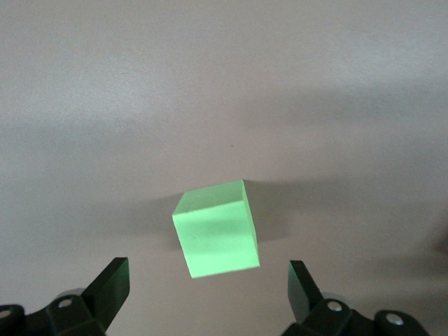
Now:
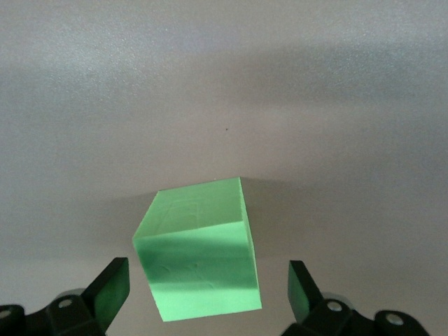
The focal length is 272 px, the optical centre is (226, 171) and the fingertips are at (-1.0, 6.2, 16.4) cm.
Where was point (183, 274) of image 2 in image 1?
[205, 240]
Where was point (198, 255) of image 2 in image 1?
[215, 226]
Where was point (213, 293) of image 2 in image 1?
[225, 254]
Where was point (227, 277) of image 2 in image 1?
[234, 242]
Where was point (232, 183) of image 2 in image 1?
[237, 182]
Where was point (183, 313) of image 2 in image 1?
[205, 270]
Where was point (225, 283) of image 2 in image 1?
[233, 247]
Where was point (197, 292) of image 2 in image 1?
[215, 254]
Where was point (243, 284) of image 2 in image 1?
[246, 247]
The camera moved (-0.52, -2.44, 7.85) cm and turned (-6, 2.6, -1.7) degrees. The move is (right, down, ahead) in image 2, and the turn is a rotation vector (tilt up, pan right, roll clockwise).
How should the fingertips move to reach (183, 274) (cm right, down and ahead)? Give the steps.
In image 1: (205, 240)
Lens distortion: small
Without the rotation = (205, 240) rotated by (6, -2.6, 1.7) degrees = (191, 210)
Disparity in y = 210 − 274 = -64 px
Pixels from centre = 210 − 171 = 39 px
Depth = (focal length × move down − pixels from centre × move ahead) ÷ disparity = (272 × (-2.44) − 39 × 7.85) ÷ (-64) = (-663.68 − 306.15) ÷ (-64) = -969.83 ÷ (-64) = 15.2 cm
Right of the camera = (x − centre x) × depth ÷ focal length = (183 − 226) × 15.2 ÷ 272 = -2.4 cm
Down from the camera = (y − centre y) × depth ÷ focal length = (274 − 171) × 15.2 ÷ 272 = 5.8 cm
Offset = (right, down, depth) − fingertips = (-2.4, 5.8, 15.2) − (-1.0, 6.2, 16.4) = (-1.4, -0.4, -1.2) cm
Between the fingers? yes
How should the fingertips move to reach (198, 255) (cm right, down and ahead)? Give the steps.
In image 1: (215, 226)
Lens distortion: small
Without the rotation = (215, 226) rotated by (6, -2.6, 1.7) degrees = (202, 196)
Disparity in y = 196 − 255 = -59 px
Pixels from centre = 196 − 171 = 25 px
Depth = (focal length × move down − pixels from centre × move ahead) ÷ disparity = (272 × (-2.44) − 25 × 7.85) ÷ (-59) = (-663.68 − 196.25) ÷ (-59) = -859.93 ÷ (-59) = 14.6 cm
Right of the camera = (x − centre x) × depth ÷ focal length = (198 − 226) × 14.6 ÷ 272 = -1.5 cm
Down from the camera = (y − centre y) × depth ÷ focal length = (255 − 171) × 14.6 ÷ 272 = 4.5 cm
Offset = (right, down, depth) − fingertips = (-1.5, 4.5, 14.6) − (-1.0, 6.2, 16.4) = (-0.5, -1.7, -1.8) cm
Between the fingers? no
